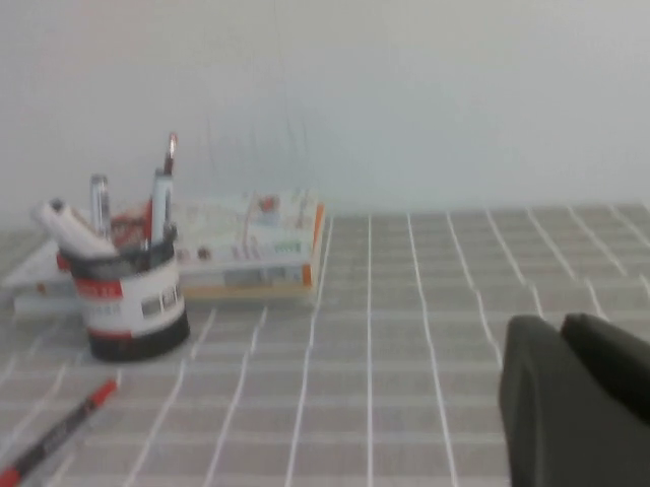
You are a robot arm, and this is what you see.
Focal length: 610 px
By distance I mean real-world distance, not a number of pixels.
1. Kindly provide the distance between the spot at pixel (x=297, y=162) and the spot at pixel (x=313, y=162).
approx. 0.020 m
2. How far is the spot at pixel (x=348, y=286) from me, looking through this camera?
approx. 0.597 m
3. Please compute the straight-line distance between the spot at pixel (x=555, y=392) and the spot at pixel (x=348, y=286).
approx. 0.524 m
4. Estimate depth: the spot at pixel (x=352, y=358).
approx. 0.478 m
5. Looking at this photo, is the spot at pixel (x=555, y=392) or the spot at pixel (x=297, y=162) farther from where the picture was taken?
the spot at pixel (x=297, y=162)
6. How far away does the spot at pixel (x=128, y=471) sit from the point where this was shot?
approx. 0.382 m
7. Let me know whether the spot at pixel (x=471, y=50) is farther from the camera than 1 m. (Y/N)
N
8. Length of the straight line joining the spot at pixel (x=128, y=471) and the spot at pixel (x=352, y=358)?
approx. 0.181 m
